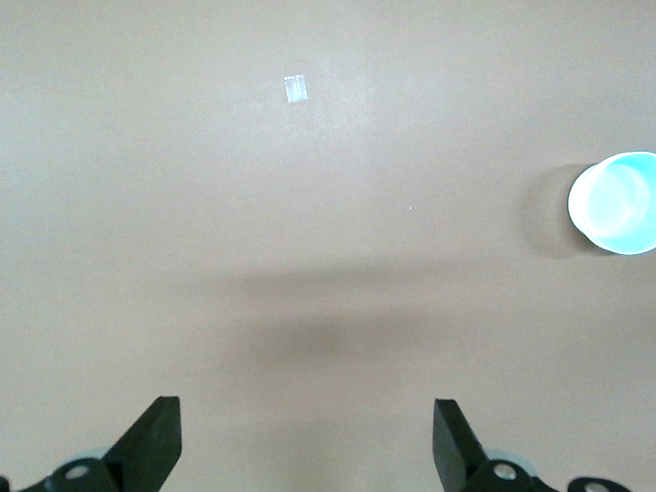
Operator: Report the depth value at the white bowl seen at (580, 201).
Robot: 519 millimetres.
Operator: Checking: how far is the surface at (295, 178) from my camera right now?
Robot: 548 millimetres.
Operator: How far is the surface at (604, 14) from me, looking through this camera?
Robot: 504 millimetres.
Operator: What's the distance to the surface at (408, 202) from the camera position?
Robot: 551 millimetres.
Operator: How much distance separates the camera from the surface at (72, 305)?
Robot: 587 millimetres.
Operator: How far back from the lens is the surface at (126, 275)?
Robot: 578 millimetres.
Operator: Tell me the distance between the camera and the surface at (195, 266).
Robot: 573 millimetres.
